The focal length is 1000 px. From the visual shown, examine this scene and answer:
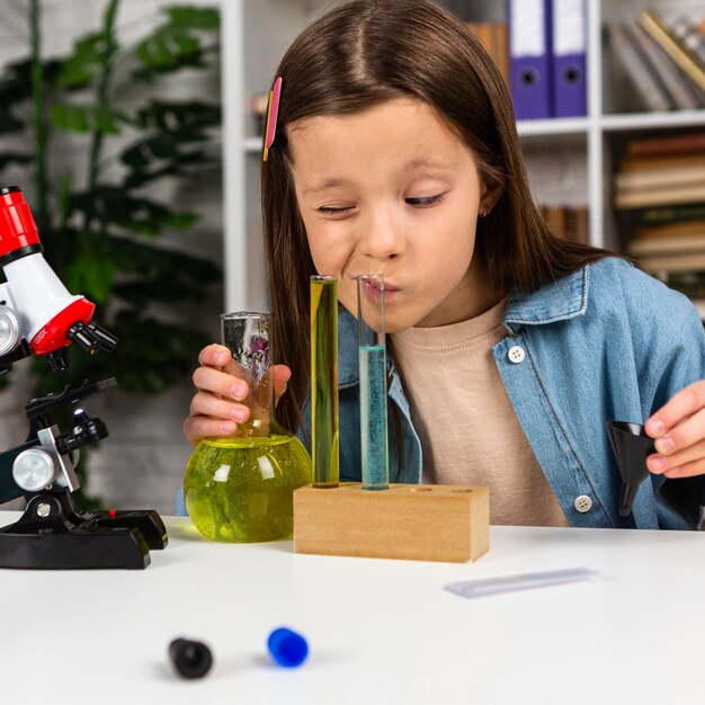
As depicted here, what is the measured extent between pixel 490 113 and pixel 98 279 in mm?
1608

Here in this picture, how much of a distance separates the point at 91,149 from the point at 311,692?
103 inches

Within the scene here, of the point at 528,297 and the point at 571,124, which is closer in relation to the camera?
the point at 528,297

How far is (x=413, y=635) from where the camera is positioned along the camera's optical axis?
0.53 m

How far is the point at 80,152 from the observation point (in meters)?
2.90

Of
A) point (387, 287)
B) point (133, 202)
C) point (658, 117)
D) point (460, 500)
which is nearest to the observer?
point (460, 500)

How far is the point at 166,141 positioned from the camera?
2609 millimetres

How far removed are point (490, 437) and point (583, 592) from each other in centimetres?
56

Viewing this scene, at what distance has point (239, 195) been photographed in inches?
90.5

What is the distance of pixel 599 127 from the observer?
2121 millimetres

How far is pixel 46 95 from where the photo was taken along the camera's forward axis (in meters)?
2.87

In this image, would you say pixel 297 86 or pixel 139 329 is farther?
pixel 139 329

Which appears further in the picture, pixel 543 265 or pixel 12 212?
pixel 543 265

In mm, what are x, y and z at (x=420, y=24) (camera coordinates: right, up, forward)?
(65, 316, 960)

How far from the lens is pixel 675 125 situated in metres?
2.12

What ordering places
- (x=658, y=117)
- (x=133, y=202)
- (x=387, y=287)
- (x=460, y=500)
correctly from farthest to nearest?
(x=133, y=202), (x=658, y=117), (x=387, y=287), (x=460, y=500)

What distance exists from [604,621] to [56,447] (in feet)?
1.31

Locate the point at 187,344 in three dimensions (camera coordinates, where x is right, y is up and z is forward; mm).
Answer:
(-432, 22, 2615)

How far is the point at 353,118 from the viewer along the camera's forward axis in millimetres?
907

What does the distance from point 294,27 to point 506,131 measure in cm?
163

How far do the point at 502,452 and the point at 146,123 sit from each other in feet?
5.99

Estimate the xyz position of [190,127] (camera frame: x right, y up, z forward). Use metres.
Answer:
(-0.43, 0.59, 2.63)

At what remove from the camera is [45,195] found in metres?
2.70
